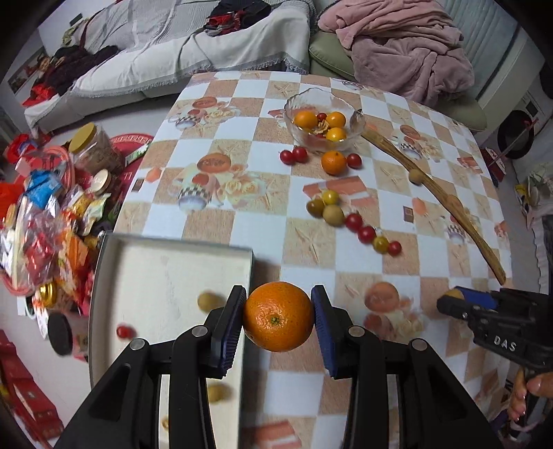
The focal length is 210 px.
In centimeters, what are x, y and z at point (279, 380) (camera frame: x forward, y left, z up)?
(20.7, -0.1, -16.8)

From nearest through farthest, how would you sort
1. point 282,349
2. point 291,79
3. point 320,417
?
1. point 282,349
2. point 320,417
3. point 291,79

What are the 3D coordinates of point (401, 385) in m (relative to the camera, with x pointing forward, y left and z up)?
(0.053, -0.044, -0.054)

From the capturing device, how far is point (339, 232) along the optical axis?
0.27 meters

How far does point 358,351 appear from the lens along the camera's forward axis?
6.5 cm

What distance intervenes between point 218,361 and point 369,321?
22.5 centimetres

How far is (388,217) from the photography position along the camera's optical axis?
0.921 feet

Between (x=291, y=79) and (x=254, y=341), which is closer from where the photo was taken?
(x=254, y=341)

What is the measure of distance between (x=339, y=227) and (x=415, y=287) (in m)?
0.14

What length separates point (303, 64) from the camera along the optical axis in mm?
708

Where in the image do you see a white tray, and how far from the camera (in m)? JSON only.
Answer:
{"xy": [166, 269], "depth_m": 0.240}

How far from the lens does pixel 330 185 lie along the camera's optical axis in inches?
11.51

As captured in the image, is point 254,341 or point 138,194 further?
point 138,194

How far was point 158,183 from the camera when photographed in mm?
287

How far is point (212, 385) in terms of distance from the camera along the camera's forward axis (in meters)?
0.19

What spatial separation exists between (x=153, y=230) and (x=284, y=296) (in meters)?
0.24

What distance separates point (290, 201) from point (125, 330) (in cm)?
27.6

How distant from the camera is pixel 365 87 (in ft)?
1.24
